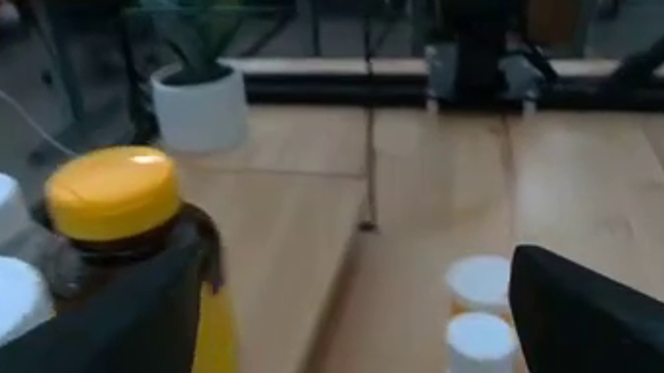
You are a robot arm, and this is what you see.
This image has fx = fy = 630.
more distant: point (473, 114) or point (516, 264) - point (473, 114)
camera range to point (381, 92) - 776 mm
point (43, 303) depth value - 178 mm
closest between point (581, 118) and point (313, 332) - point (313, 332)
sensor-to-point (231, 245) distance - 431 mm
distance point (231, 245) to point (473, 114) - 406 mm
